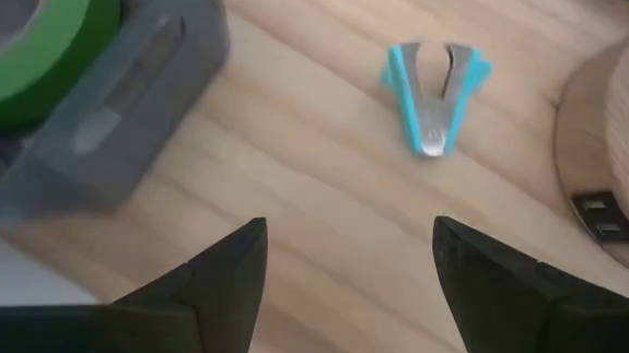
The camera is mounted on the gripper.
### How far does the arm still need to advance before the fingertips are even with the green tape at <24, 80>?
Something like 2.4 inches.

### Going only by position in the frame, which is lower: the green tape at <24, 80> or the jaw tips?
The jaw tips are lower in the frame.

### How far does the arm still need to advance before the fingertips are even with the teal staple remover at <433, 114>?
Something like 3.1 inches.

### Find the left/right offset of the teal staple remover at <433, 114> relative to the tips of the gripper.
1.8 inches right, approximately.

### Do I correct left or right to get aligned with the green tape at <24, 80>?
Looks like left.

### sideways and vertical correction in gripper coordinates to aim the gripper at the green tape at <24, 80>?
Move the gripper 5.5 inches left and 1.6 inches up.

